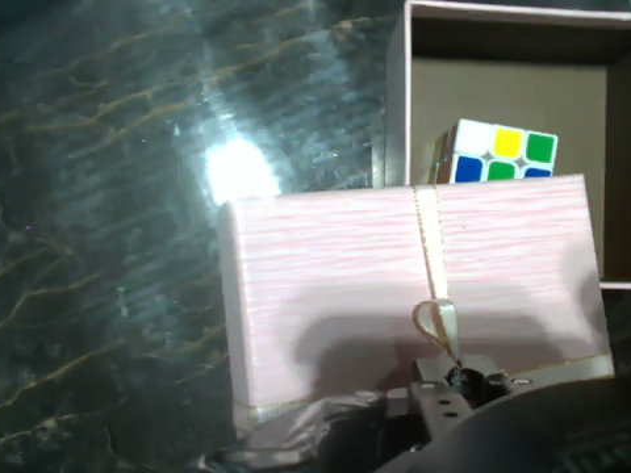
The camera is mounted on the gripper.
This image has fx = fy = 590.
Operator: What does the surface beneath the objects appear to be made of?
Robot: It appears to be made of polished marble or a material with a marble-like finish.
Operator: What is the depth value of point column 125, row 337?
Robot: 0.364 m
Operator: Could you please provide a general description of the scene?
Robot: A gripper is at a pale pink, striped lid decorated with a ribbon, which partly covers an open box. A multicoloured puzzle cube is visible inside the box. Everything rests on a dark, glossy surface with light veins, which reflects a bright light.
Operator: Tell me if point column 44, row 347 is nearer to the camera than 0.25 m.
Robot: no
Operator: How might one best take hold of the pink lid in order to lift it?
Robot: It would be advisable to grip the ribbon loop securely and lift gently, keeping the lid steady.
